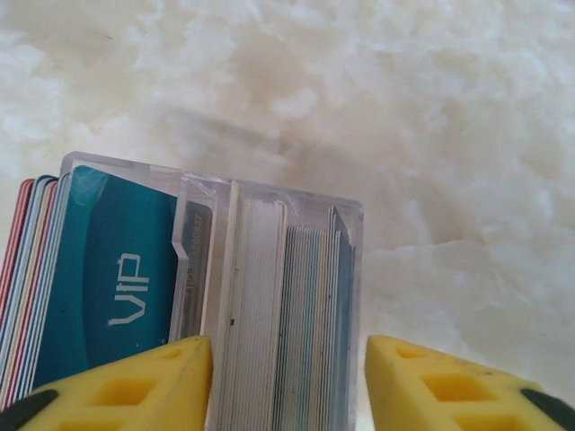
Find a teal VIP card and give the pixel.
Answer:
(108, 287)

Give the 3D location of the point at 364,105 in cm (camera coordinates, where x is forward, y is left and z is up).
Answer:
(19.7, -4.3, 6.4)

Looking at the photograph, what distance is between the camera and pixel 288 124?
0.186 meters

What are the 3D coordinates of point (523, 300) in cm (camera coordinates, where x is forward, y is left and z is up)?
(19.5, -13.1, -4.5)

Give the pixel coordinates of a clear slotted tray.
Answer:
[212,193]

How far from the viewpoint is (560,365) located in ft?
0.629

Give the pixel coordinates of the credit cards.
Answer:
(296, 305)

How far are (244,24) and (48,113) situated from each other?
0.358 feet

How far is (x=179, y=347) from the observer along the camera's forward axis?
8.2cm

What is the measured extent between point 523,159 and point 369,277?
124 mm

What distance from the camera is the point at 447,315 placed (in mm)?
185

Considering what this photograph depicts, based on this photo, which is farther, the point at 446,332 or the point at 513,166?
the point at 513,166

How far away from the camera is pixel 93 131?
16.7 cm

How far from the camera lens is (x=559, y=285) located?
7.89 inches

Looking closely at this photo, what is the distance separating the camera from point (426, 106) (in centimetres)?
20.4

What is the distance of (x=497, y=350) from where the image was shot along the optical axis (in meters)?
0.186

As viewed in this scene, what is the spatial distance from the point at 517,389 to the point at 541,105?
22.2 centimetres

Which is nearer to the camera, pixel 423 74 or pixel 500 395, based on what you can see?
pixel 500 395

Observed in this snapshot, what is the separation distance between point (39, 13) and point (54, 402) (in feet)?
0.627

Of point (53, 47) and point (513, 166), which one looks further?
point (513, 166)
